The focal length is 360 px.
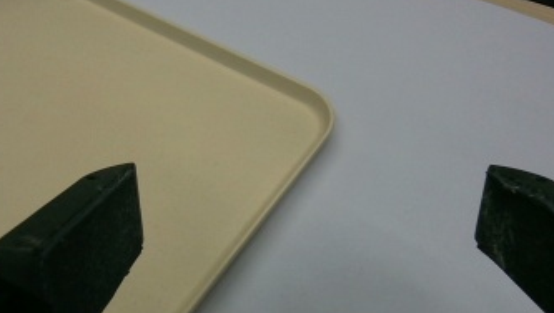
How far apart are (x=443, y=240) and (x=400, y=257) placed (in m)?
0.029

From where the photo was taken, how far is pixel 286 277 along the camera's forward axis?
18.9 centimetres

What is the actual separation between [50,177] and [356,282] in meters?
0.189

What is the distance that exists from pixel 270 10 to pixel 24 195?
10.15 inches

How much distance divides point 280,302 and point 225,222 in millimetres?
53

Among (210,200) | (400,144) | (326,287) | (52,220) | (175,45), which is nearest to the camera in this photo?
(52,220)

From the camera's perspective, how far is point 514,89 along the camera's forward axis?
29.2cm

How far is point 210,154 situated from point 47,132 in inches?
4.37

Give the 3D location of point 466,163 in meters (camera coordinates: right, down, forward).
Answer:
(0.127, 0.005, 0.242)

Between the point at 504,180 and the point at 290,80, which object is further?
the point at 290,80

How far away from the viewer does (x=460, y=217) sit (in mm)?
217

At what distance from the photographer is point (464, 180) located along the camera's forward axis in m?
0.234

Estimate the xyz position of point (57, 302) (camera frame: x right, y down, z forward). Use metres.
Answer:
(-0.038, 0.025, 0.062)

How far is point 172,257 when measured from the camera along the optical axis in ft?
0.627

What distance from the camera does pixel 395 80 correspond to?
293mm

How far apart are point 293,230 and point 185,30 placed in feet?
0.633

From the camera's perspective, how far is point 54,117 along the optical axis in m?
0.248

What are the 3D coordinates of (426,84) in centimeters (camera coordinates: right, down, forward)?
(12.1, -5.9, 29.2)

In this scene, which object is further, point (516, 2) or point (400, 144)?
point (516, 2)

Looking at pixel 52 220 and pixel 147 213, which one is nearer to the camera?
pixel 52 220

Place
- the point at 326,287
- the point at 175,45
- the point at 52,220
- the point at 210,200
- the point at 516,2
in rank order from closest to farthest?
the point at 52,220 < the point at 326,287 < the point at 210,200 < the point at 175,45 < the point at 516,2

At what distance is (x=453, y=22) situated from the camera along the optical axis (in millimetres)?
351

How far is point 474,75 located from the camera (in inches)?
11.86
